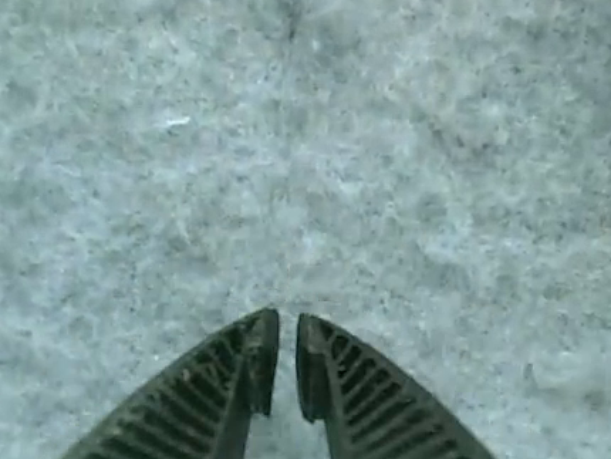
Report the depth value at pixel x=161, y=193.
13.8 centimetres
Report the depth value at pixel x=218, y=314.
13.6 centimetres
Report the depth value at pixel x=426, y=263.
13.7 centimetres
Report the depth value at pixel x=583, y=429.
13.4 centimetres
Report the depth value at pixel x=304, y=422.
13.3 centimetres
Report the depth value at pixel x=442, y=391.
13.5 centimetres
From the viewpoint of this shot, is pixel x=70, y=185 under 20 centimetres away? True or false?
true
